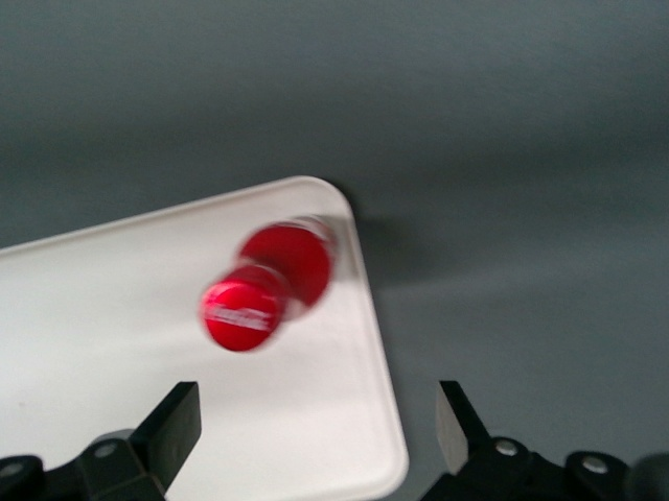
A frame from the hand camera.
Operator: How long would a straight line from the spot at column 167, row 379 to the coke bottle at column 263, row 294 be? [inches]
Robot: around 8.3 inches
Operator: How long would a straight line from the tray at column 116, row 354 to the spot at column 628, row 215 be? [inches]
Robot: around 16.6 inches
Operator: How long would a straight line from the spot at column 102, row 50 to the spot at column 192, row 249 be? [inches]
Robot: around 6.5 inches
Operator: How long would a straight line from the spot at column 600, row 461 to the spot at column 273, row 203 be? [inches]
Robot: around 10.3 inches
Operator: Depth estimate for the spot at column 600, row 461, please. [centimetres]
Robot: around 8.7 centimetres
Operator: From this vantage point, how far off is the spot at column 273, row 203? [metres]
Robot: around 0.311 metres
